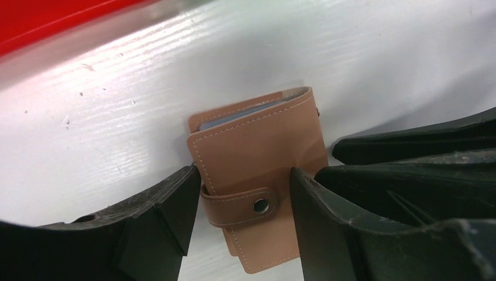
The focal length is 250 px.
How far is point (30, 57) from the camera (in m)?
0.121
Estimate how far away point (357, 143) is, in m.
0.160
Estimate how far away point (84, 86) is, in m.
0.130
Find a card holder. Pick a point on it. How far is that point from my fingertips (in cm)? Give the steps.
Where the fingertips would meet: at (243, 171), depth ≈ 14.9 cm
Card holder: at (255, 137), depth ≈ 13.3 cm
Forward = object depth - fingertip depth = 13.3 - 14.9 = -1.6 cm
Right of the fingertips ≈ 0.7 cm
Down from the fingertips ≈ -1.9 cm
Distance = sqrt(forward^2 + right^2 + down^2) = sqrt((-1.6)^2 + 0.7^2 + (-1.9)^2) = 2.6 cm
